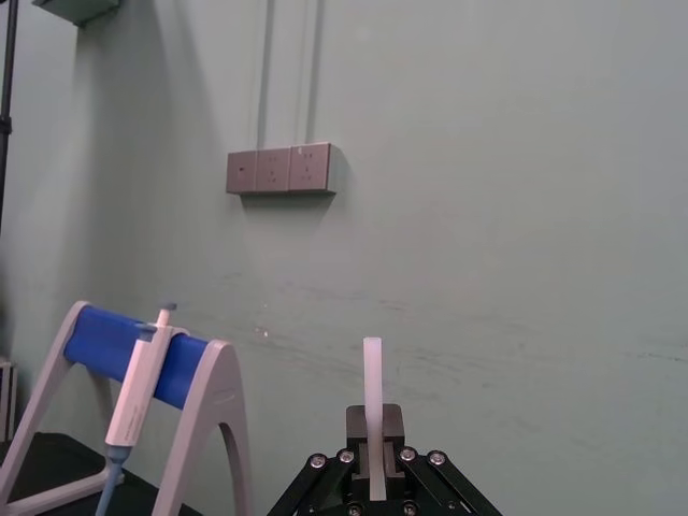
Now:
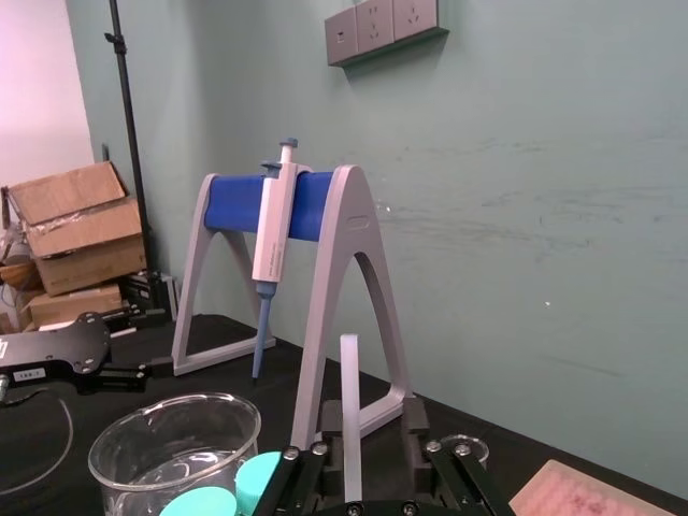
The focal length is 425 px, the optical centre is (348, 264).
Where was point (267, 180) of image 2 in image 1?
[139, 342]
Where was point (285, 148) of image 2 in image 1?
[163, 311]
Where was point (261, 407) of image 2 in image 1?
out of view
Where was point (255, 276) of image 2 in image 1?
[109, 440]
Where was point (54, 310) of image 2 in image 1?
out of view
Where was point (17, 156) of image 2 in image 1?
out of view
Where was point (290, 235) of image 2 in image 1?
[155, 396]
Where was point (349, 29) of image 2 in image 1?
[250, 168]
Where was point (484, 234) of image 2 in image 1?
[350, 374]
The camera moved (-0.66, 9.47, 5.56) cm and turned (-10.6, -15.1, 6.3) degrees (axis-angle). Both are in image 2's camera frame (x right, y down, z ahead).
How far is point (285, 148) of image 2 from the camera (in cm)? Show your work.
In image 1: (163, 311)
Lens distortion: small
Without the rotation = (163, 311) rotated by (10.6, 15.1, -6.3) degrees = (287, 244)
Disparity in y = 244 - 148 = 96 px
Pixels from centre = 244 - 264 = -20 px
Depth = (focal length × move down - pixels from centre × move ahead) / disparity = (425 × 9.47 - (-20) × 5.56) / 96 = (4024.75 - (-111.2)) / 96 = 4135.95 / 96 = 43.1 cm
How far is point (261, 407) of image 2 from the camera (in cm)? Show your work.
In image 1: out of view, so can't triangulate
Depth by eye ≈ 50.0 cm
